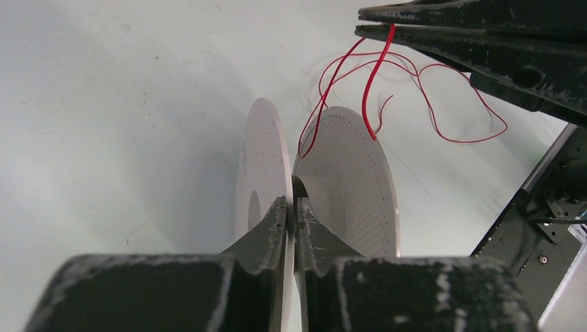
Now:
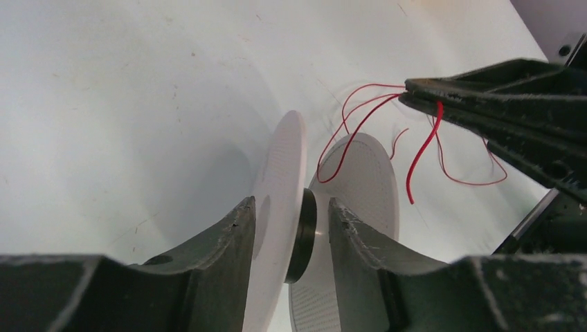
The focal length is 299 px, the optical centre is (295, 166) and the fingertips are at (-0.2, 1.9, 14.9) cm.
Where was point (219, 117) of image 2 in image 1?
[193, 116]
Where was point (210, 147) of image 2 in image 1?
[188, 148]
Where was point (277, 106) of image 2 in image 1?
[252, 95]
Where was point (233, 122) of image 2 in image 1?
[208, 119]
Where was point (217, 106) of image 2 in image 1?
[190, 105]
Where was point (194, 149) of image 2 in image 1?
[173, 153]
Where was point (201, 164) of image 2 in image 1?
[182, 167]
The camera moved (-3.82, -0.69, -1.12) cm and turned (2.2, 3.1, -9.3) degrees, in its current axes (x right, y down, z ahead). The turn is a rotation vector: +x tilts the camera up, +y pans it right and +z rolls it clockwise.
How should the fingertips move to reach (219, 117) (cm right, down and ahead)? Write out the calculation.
Same point in image 1: (193, 116)
Lens distortion: small
With the camera's turn undone = (193, 116) rotated by (-2.2, -3.1, 9.3) degrees = (184, 110)
Parallax in x = 184 - 219 = -35 px
Pixels from centre = 184 - 295 = -111 px
Depth = (focal length · move right - pixels from centre · move ahead) / parallax = (299 · (-3.82) - (-111) · (-1.12)) / (-35) = (-1142.18 - 124.32) / (-35) = -1266.5 / (-35) = 36.2 cm
Right of the camera ≈ -9.4 cm
Down from the camera ≈ -5.9 cm
From the fingertips = (right, down, depth) - fingertips = (-9.4, -5.9, 36.2) - (-0.2, 1.9, 14.9) = (-9.2, -7.8, 21.3) cm
If I closed now, would that point be between the fingertips? no
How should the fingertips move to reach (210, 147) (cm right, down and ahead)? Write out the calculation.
Same point in image 1: (188, 148)
Lens distortion: small
With the camera's turn undone = (188, 148) rotated by (-2.2, -3.1, 9.3) degrees = (173, 141)
Parallax in x = 173 - 210 = -37 px
Pixels from centre = 173 - 295 = -122 px
Depth = (focal length · move right - pixels from centre · move ahead) / parallax = (299 · (-3.82) - (-122) · (-1.12)) / (-37) = (-1142.18 - 136.64) / (-37) = -1278.82 / (-37) = 34.6 cm
Right of the camera ≈ -10.0 cm
Down from the camera ≈ -2.2 cm
From the fingertips = (right, down, depth) - fingertips = (-10.0, -2.2, 34.6) - (-0.2, 1.9, 14.9) = (-9.8, -4.1, 19.7) cm
If I closed now, would that point be between the fingertips? no
